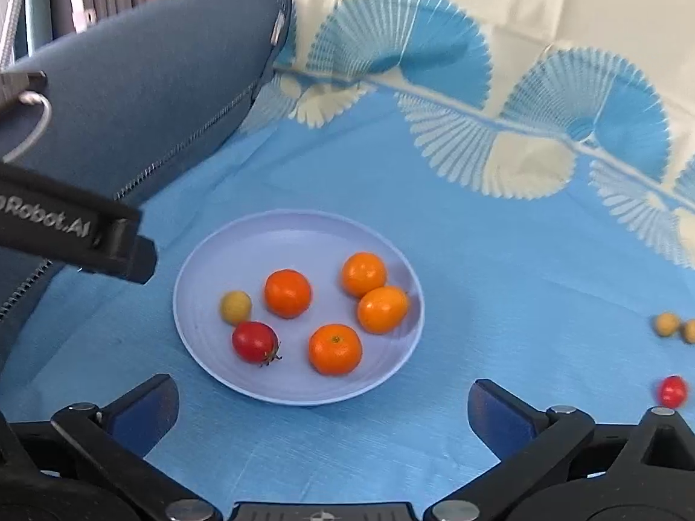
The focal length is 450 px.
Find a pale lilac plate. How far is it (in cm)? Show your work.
Pixel: (214, 262)
Edges: (172, 307), (425, 307)
Size in pixels = 425 − 172 = 253 px
Real size ≈ 19.1 cm
Distance from the camera = focal length × real size ÷ size in pixels = 450 × 19.1 ÷ 253 = 34.0 cm
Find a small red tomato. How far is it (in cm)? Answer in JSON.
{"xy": [673, 390], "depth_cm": 29.4}
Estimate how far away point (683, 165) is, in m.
0.490
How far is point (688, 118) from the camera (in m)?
0.464
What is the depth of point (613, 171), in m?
0.523
